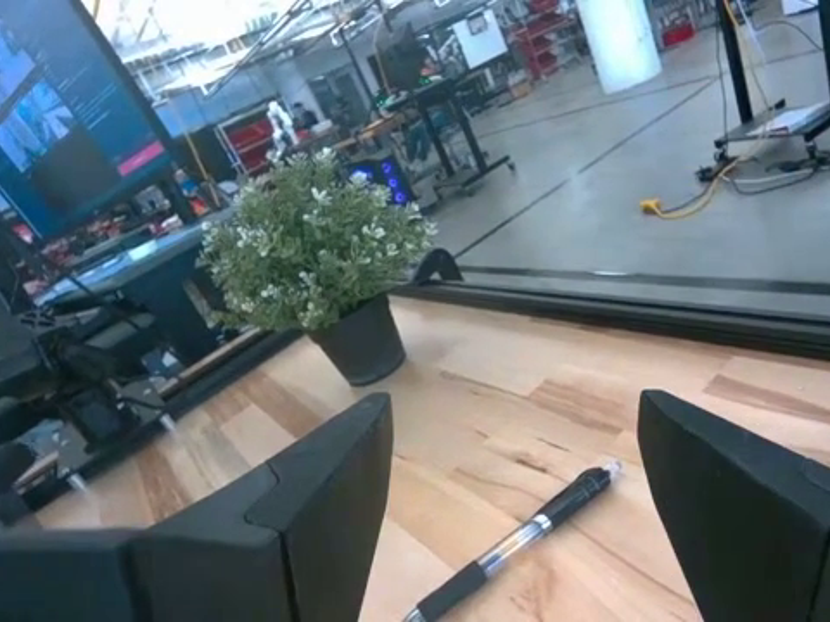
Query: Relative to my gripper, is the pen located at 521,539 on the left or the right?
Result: right
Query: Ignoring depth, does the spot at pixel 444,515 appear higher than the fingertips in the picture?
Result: no
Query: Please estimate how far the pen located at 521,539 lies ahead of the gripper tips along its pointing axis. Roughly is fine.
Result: 14 centimetres
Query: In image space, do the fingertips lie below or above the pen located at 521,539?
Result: above
